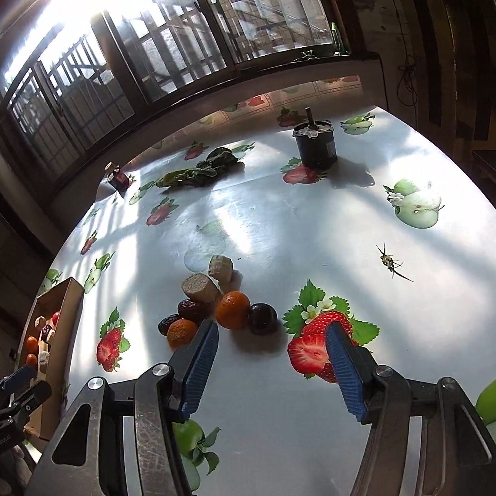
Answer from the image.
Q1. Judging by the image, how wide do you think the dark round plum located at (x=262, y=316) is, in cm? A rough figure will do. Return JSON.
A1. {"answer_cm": 2}

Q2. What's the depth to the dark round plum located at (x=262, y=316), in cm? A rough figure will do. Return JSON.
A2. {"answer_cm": 19}

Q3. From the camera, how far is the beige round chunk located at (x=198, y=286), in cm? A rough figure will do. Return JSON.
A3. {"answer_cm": 22}

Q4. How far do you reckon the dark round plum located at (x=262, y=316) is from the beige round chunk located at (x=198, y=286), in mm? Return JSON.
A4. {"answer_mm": 77}

